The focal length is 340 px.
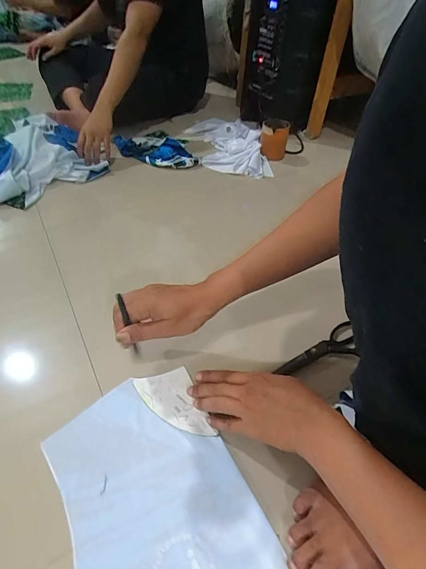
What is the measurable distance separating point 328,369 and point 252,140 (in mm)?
818

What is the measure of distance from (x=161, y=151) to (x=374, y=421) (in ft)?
2.969

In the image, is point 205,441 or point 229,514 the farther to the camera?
point 205,441

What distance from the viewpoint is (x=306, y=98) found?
124.1 centimetres

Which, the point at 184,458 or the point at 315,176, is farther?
the point at 315,176

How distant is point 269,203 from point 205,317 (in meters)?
0.692

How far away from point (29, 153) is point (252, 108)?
0.774 m

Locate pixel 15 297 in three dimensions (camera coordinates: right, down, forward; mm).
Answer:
(-495, 32, 845)

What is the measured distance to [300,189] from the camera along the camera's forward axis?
1.056 meters

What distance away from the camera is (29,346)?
0.855 m

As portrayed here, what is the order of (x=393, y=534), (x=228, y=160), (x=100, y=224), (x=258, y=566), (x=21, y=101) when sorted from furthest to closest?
(x=21, y=101), (x=228, y=160), (x=100, y=224), (x=258, y=566), (x=393, y=534)

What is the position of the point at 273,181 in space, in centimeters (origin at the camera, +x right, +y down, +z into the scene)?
(18.2, -30.9, 100.8)

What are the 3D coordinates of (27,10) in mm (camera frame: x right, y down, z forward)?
(-849, -1250, 1543)

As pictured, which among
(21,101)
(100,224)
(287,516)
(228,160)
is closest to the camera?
(287,516)

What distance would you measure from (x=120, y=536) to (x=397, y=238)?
41.1 centimetres

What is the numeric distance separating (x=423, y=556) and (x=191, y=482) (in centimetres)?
25.2

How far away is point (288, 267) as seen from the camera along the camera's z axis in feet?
1.485

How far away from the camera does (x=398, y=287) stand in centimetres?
28.6

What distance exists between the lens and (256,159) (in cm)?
103.0

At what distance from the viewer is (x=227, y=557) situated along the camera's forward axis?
0.360m

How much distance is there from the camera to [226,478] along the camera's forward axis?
1.361ft

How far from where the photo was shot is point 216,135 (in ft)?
3.800
